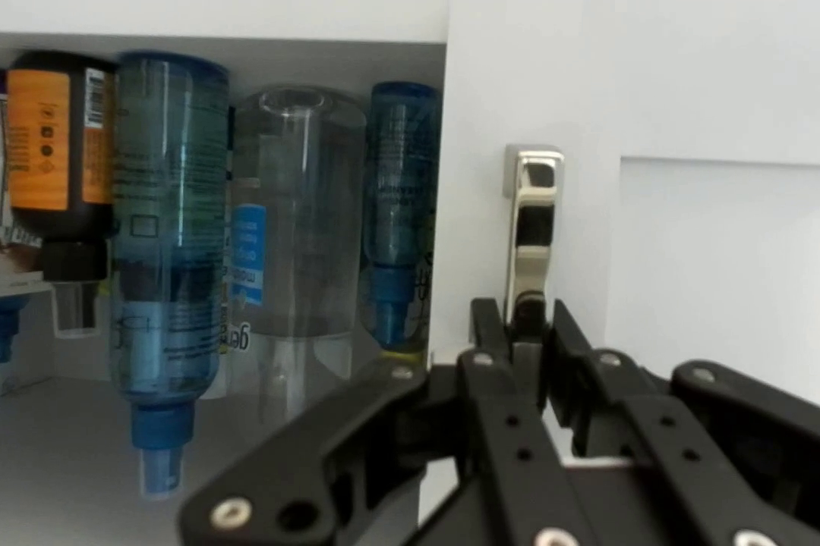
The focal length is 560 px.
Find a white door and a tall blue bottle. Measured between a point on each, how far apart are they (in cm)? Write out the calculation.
White door: at (751, 303), depth ~ 18.0 cm
Tall blue bottle: at (168, 167), depth ~ 24.1 cm
Offset in the image plane ~ 22.2 cm
Depth offset = 24.1 - 18.0 = 6.1 cm
Straight-line distance = sqrt(offset in the image plane**2 + depth offset**2) = sqrt(22.2**2 + 6.1**2) = 23.0 cm
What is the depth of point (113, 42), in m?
0.226
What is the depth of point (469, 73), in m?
0.182
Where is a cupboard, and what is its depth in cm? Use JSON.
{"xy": [22, 456], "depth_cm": 37.0}
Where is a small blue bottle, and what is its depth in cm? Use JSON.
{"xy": [402, 174], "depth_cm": 26.2}
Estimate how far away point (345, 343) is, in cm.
29.8
